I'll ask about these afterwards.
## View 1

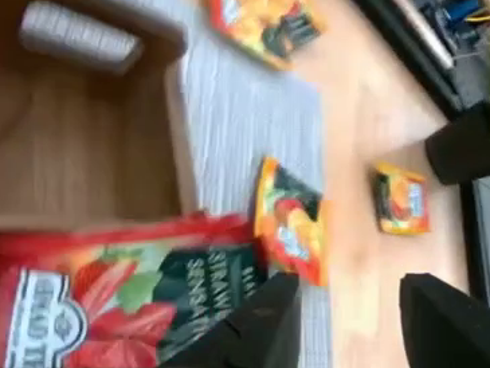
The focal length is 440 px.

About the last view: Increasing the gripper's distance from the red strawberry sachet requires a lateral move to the right.
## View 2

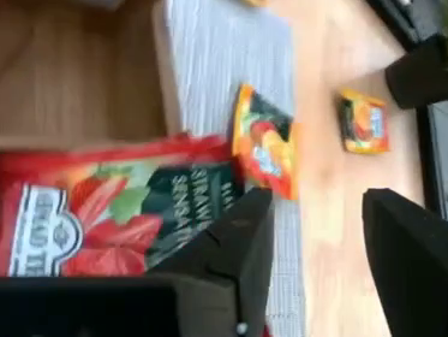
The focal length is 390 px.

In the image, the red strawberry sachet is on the left.
